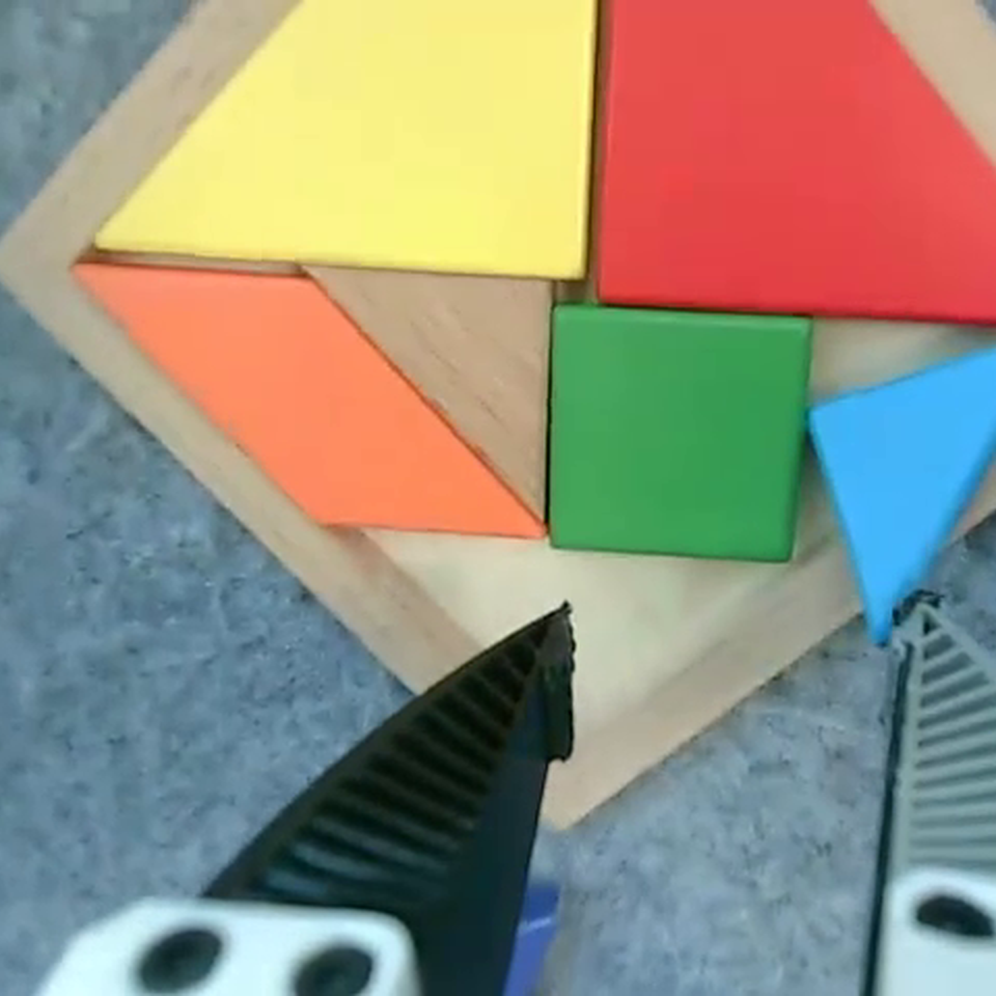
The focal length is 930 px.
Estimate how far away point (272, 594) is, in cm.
15.3
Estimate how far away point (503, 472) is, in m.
0.134
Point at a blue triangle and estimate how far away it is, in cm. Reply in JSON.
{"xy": [916, 467], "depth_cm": 12.5}
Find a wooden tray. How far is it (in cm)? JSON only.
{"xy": [667, 696], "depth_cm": 14.5}
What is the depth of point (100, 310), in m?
0.133
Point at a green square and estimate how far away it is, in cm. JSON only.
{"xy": [679, 426], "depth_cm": 13.0}
